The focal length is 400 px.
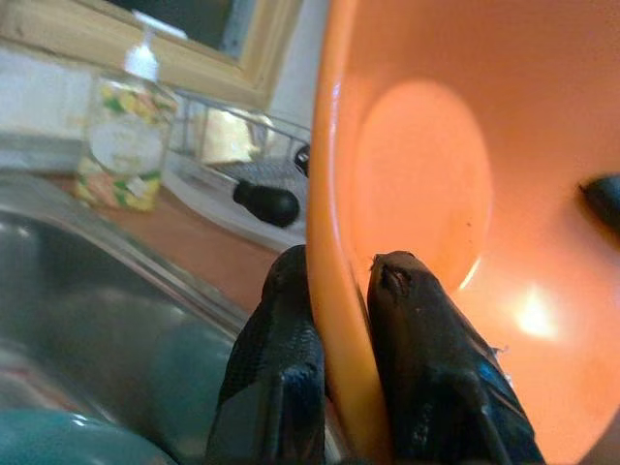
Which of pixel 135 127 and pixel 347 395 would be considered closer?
pixel 347 395

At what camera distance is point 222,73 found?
0.635 meters

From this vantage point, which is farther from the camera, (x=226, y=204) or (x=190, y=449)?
(x=226, y=204)

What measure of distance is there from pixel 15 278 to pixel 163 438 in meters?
0.178

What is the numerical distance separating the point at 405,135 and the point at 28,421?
0.313m

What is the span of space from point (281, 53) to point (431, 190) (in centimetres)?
63.7

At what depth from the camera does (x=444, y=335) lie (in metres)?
0.061

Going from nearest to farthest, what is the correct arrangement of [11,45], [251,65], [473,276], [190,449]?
[473,276], [190,449], [11,45], [251,65]

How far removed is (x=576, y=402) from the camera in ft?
0.447

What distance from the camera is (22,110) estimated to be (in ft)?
1.268

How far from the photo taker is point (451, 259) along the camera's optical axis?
14.5 cm

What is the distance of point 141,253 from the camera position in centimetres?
32.2

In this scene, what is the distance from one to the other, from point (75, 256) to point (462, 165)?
306 millimetres

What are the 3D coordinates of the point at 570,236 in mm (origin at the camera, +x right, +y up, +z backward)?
(106, 0, -160)

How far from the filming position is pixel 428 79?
12.3cm

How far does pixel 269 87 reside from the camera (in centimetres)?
70.2

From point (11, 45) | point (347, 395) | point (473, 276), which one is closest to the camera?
point (347, 395)

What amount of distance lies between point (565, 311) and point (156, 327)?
26.6 centimetres

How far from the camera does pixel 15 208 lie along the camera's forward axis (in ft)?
1.026

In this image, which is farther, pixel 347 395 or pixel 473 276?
pixel 473 276

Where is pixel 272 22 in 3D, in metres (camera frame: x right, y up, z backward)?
(-0.068, 0.364, -0.656)

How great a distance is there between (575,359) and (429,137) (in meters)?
0.102

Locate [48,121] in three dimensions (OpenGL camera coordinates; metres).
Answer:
(-0.281, 0.123, -0.410)
